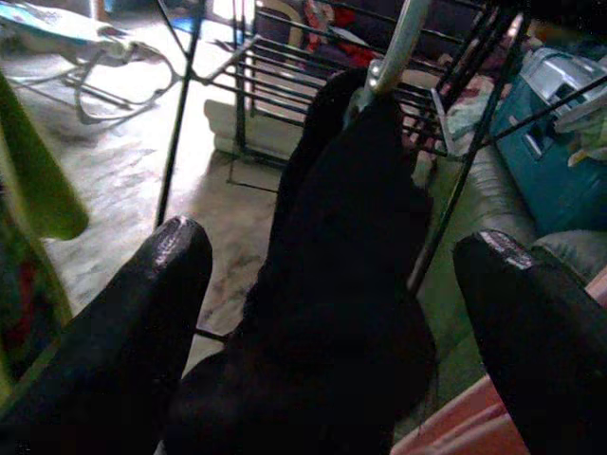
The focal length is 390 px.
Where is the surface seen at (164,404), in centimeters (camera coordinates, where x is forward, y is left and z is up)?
(7.6, 2.8, -3.6)

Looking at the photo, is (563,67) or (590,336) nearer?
(590,336)

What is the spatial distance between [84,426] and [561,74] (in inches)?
37.76

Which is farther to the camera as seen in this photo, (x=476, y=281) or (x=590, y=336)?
(x=476, y=281)

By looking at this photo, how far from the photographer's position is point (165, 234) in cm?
8.6

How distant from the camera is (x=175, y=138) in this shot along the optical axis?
0.729 meters

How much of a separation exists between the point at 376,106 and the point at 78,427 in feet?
0.542

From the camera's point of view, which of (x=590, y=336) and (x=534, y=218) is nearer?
(x=590, y=336)

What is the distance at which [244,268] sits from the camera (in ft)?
3.363

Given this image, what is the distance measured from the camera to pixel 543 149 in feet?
2.432

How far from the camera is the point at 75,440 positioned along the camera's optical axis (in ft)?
0.200

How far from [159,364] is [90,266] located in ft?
3.273

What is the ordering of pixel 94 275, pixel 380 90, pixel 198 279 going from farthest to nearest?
1. pixel 94 275
2. pixel 380 90
3. pixel 198 279

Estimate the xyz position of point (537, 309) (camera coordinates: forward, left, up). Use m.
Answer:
(0.070, -0.043, -0.016)

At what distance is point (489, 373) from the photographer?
8.5 cm

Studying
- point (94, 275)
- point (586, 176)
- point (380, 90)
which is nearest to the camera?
point (380, 90)

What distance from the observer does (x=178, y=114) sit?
28.06 inches

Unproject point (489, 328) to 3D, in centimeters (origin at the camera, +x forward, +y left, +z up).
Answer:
(8.4, -4.1, -2.3)

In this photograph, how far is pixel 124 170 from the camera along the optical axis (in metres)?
1.245

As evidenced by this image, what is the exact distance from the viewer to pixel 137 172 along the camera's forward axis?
4.100 feet

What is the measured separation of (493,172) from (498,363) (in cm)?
86.2

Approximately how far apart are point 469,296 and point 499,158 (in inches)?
35.70
